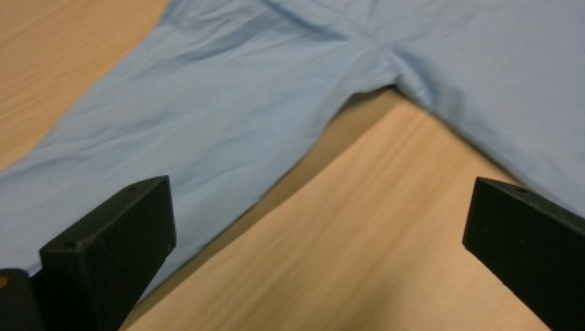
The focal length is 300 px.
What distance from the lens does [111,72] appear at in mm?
207

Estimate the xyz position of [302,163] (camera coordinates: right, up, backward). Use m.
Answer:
(0.006, 0.001, -0.164)

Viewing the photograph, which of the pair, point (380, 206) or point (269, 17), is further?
point (269, 17)

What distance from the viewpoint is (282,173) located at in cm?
16.1

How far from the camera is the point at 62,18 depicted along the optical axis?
0.24 meters

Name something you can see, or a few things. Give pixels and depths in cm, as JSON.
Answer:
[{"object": "outstretched sleeve", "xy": [159, 138], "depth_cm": 17.6}]

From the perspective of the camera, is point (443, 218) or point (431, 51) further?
point (431, 51)

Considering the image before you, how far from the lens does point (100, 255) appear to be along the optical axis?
0.06 meters

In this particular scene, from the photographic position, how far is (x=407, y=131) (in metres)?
0.17

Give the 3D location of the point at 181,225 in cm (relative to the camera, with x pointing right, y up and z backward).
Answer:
(-5.4, -2.9, -14.6)

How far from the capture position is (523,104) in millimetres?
177

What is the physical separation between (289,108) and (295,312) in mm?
113

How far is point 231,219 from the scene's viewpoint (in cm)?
14.9

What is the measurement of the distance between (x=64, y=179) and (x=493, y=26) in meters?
0.29

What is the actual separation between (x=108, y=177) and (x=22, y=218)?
1.66 inches

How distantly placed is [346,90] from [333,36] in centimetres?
5.3

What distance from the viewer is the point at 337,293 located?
130 mm

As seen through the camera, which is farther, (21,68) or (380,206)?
(21,68)
